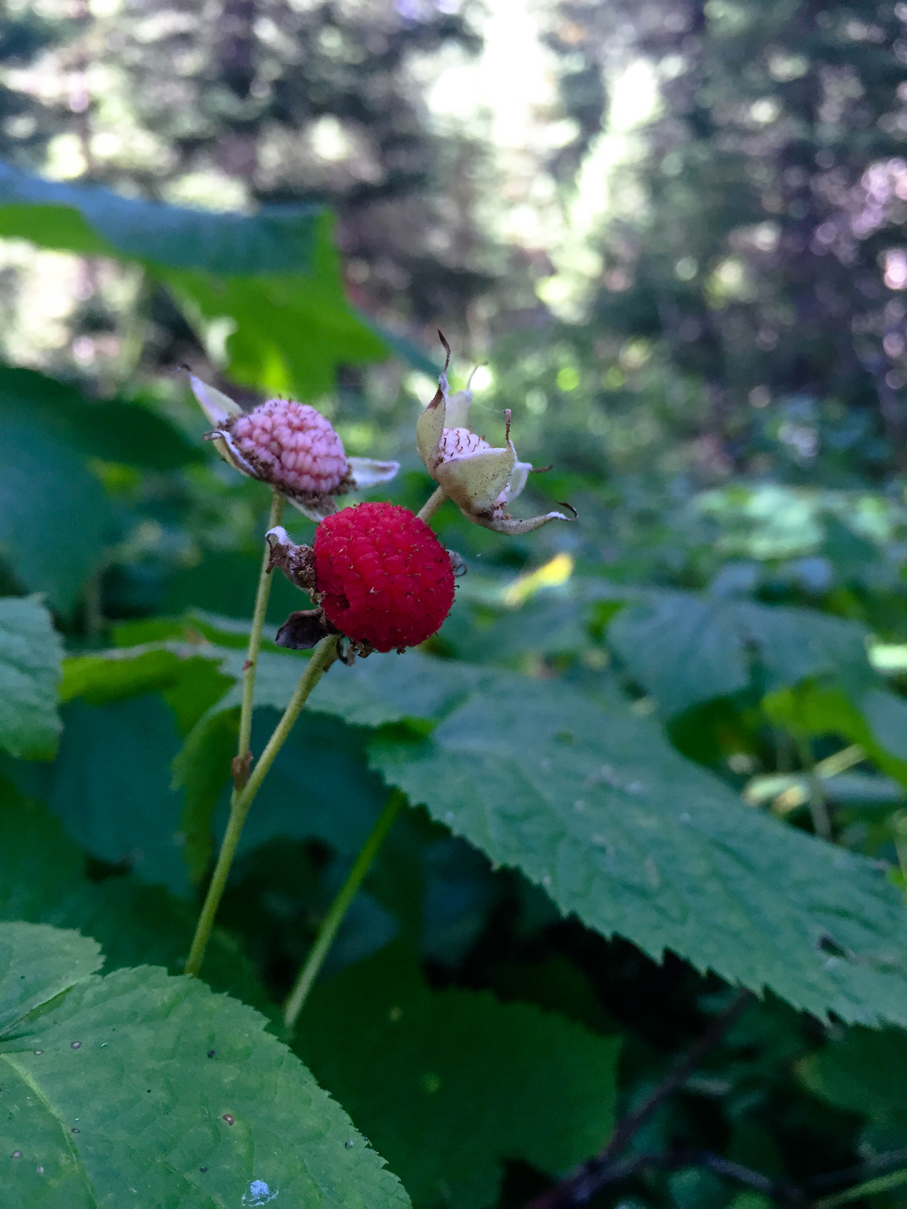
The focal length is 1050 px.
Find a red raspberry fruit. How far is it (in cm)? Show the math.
Location: (382, 576)
Edges: (336, 513), (427, 637)
Span in the image = √((427 - 336)² + (637 - 513)²) = 154 px
True span ≈ 1.8 cm
Distance from the camera = focal length · true span / span in the image = 1050 · 1.8 / 154 = 12.3 cm
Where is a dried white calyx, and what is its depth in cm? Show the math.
Location: (472, 463)
Edges: (431, 403), (522, 531)
Span in the image = √((522 - 431)² + (531 - 403)²) = 157 px
True span ≈ 1.9 cm
Distance from the camera = focal length · true span / span in the image = 1050 · 1.9 / 157 = 12.7 cm
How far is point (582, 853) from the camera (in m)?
0.154
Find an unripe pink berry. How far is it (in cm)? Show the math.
Location: (292, 448)
Edges: (237, 416), (346, 478)
Span in the image = √((346 - 237)² + (478 - 416)²) = 125 px
True span ≈ 1.6 cm
Distance from the camera = focal length · true span / span in the image = 1050 · 1.6 / 125 = 13.4 cm
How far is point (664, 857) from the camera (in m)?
0.158
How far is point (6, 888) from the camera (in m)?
0.147
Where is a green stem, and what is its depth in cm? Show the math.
Location: (249, 796)
Edges: (186, 972), (331, 633)
Span in the image = √((331 - 186)² + (972 - 633)²) = 369 px
True span ≈ 4.3 cm
Distance from the camera = focal length · true span / span in the image = 1050 · 4.3 / 369 = 12.2 cm
